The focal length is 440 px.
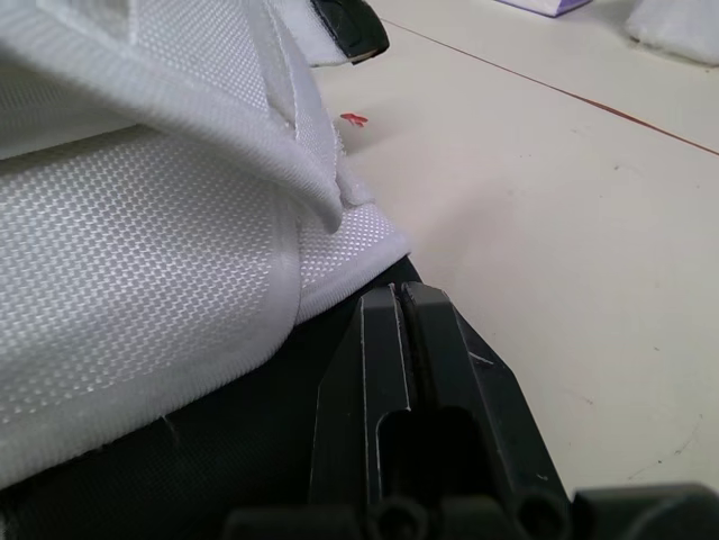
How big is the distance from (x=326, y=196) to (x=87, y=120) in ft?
0.127

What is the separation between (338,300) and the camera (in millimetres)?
101

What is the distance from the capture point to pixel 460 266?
5.60 inches

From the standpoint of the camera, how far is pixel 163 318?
70 mm

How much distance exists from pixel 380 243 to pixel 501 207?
8.2 cm

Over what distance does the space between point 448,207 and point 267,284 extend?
0.335 feet

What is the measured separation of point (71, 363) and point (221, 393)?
2.7cm

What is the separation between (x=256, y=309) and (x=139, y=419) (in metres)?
0.026

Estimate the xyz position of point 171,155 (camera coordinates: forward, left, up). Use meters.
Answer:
(0.072, 0.031, 0.019)

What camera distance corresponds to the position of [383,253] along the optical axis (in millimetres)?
106

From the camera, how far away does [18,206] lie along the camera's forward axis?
64mm

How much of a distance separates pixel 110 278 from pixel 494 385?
6.0cm

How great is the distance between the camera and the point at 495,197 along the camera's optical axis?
0.174 meters

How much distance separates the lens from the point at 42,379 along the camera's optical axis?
0.063 m

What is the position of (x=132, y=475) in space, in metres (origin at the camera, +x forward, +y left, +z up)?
(0.075, 0.039, -0.035)

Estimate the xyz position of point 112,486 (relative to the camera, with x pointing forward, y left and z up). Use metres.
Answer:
(0.074, 0.042, -0.036)

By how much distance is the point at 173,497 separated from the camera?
0.247ft

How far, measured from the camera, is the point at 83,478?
0.240ft
